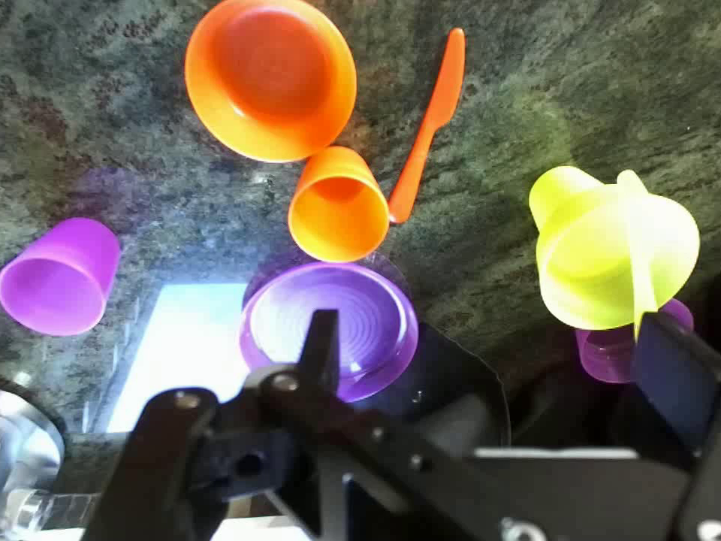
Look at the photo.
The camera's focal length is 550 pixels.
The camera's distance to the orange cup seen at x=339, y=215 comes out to 47.1cm.
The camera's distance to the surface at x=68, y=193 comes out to 48.4cm.
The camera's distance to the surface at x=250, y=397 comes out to 11.7cm.
